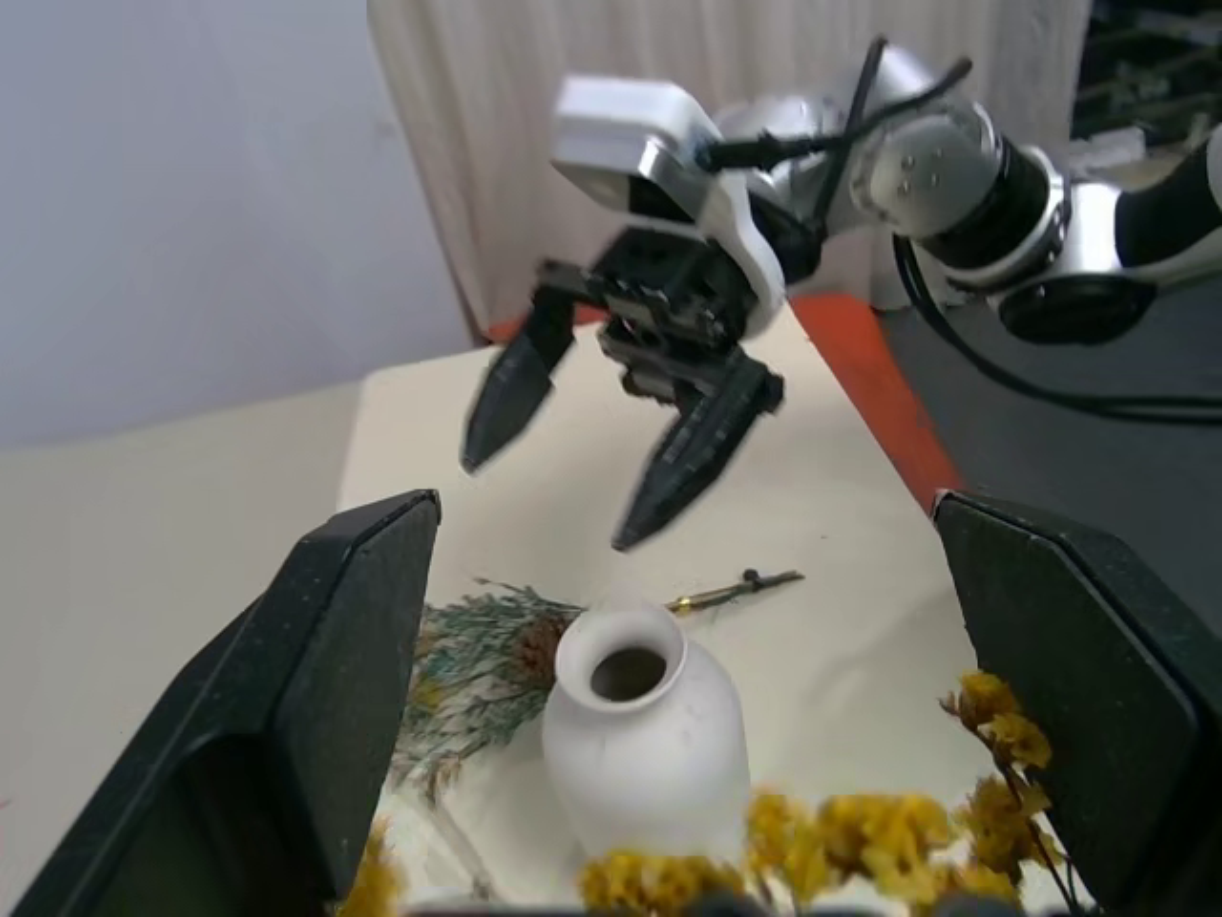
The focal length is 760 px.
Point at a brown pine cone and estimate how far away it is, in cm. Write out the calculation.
Pixel: (541, 639)
Opposite edges: (531, 682), (546, 615)
Size in pixels = √((546 − 531)² + (682 − 615)²) = 69 px
Actual size ≈ 3.6 cm
Depth = focal length × actual size / size in pixels = 760 × 3.6 / 69 = 39.7 cm
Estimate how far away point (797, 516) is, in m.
0.475
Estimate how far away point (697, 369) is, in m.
0.278
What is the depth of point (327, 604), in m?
0.068
